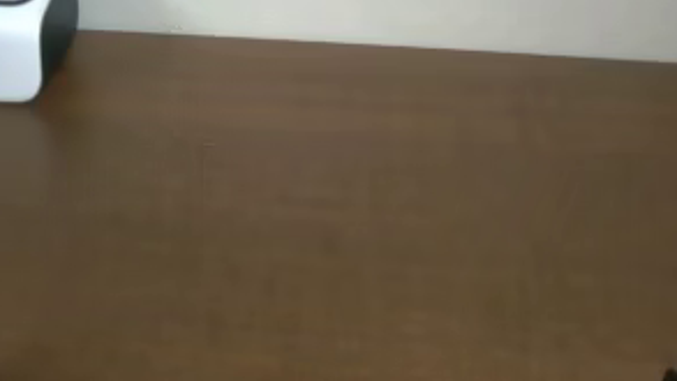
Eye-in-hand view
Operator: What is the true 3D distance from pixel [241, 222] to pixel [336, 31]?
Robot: About 26.6 centimeters.
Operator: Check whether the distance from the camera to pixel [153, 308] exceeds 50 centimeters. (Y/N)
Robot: N.
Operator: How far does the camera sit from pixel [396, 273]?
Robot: Approximately 38.2 centimeters.
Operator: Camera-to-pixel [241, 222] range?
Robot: Around 40.9 centimeters.
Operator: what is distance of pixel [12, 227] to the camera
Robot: The depth is 39.2 centimeters.
